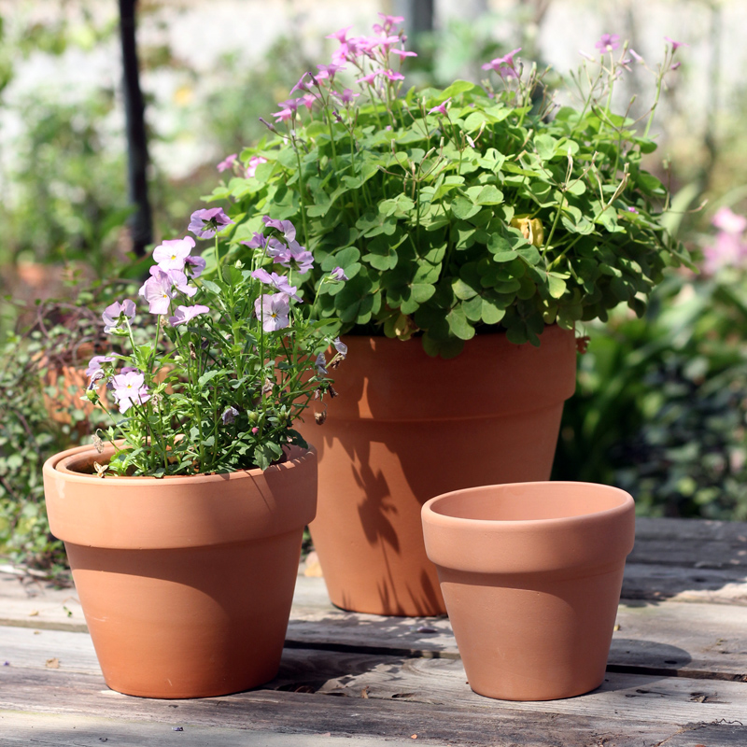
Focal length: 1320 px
real-world larger the terracotta pot located at (426,453)/the pot lip located at (173,479): The terracotta pot.
the green foliage located at (463,212) actual length: 269 millimetres.
the plant in pot located at (451,277) width, estimated: 269 millimetres.
the small empty terracotta pot located at (532,583) - width: 112 millimetres.
camera range to the green foliage located at (463,212): 745 millimetres.
